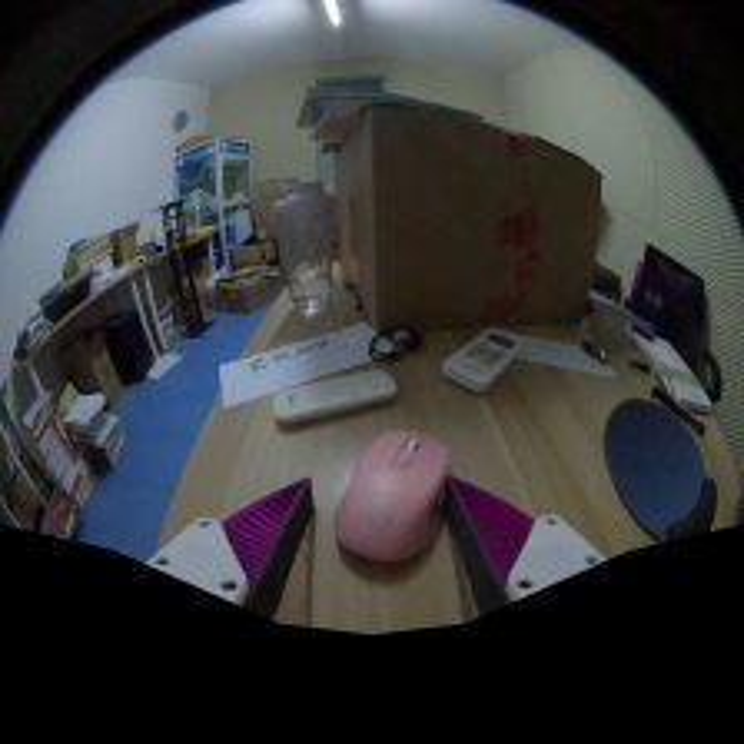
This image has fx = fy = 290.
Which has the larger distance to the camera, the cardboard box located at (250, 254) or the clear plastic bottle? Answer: cardboard box
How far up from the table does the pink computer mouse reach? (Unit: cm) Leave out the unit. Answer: 5.2
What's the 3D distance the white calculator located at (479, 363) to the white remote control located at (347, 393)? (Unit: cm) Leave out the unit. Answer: 14.9
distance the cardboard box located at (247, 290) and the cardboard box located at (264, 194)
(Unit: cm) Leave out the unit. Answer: 129.8
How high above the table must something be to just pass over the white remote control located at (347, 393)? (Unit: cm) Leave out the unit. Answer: 1.5
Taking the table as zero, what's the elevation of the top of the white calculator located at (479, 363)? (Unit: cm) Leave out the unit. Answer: 1.9
